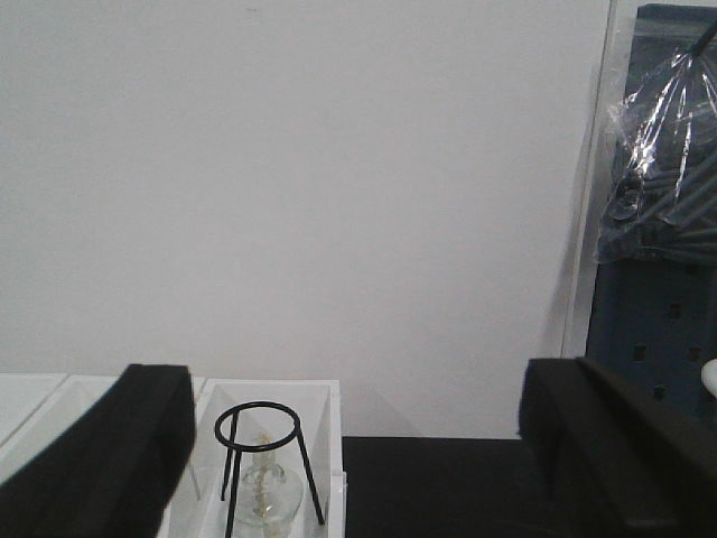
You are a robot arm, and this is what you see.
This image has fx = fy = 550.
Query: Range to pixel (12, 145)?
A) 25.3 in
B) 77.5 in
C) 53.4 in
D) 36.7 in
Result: A
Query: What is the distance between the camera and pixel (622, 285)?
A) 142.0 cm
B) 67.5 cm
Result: B
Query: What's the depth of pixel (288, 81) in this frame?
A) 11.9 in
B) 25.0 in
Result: B
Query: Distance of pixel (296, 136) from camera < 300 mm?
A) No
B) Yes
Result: A
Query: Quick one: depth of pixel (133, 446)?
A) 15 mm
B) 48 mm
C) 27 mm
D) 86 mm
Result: D
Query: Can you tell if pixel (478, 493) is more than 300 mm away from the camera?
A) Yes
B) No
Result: A
